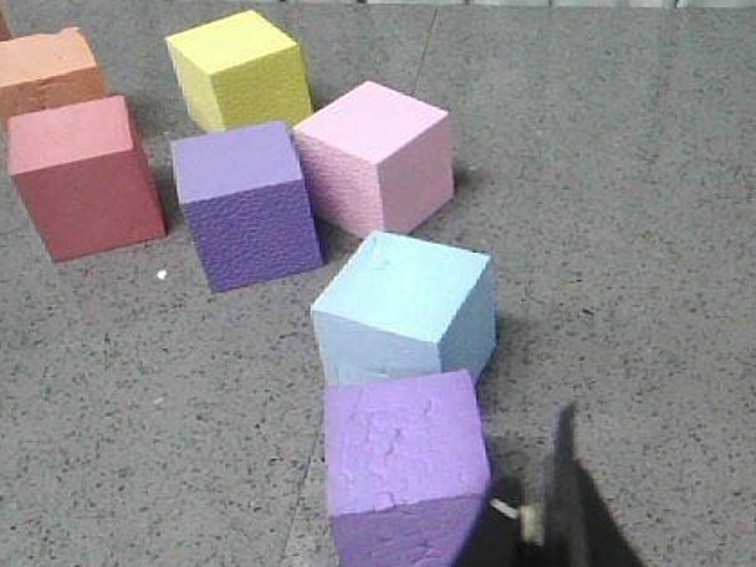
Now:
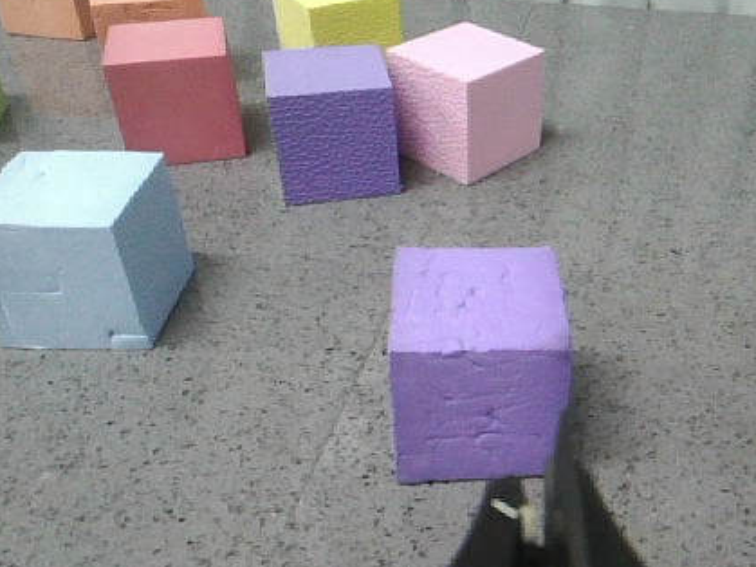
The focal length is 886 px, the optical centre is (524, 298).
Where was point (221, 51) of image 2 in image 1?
[127, 144]
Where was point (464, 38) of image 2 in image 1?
[369, 106]
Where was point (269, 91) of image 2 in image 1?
[182, 190]
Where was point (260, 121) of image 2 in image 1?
[175, 188]
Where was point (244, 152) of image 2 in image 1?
[163, 231]
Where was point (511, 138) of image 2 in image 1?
[424, 198]
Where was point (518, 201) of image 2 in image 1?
hidden
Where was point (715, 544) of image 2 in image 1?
out of view
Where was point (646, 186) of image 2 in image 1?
[557, 235]
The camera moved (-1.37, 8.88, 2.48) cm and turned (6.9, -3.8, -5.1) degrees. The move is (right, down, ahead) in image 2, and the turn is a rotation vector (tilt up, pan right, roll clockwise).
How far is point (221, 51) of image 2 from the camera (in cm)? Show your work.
In image 1: (127, 144)
Lens distortion: small
Corrected for the turn = (127, 144) rotated by (-6.9, 3.8, 5.1) degrees = (211, 224)
Parallax in y = 224 - 51 = 173 px
Pixels from centre = 224 - 298 = -74 px
Depth = (focal length · move down - pixels from centre · move ahead) / parallax = (886 · 8.88 - (-74) · 2.48) / 173 = (7867.68 - (-183.52)) / 173 = 8051.2 / 173 = 46.5 cm
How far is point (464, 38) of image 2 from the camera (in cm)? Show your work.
In image 1: (369, 106)
Lens distortion: small
Corrected for the turn = (369, 106) rotated by (-6.9, 3.8, 5.1) degrees = (444, 206)
Parallax in y = 206 - 38 = 168 px
Pixels from centre = 206 - 298 = -92 px
Depth = (focal length · move down - pixels from centre · move ahead) / parallax = (886 · 8.88 - (-92) · 2.48) / 168 = (7867.68 - (-228.16)) / 168 = 8095.84 / 168 = 48.2 cm
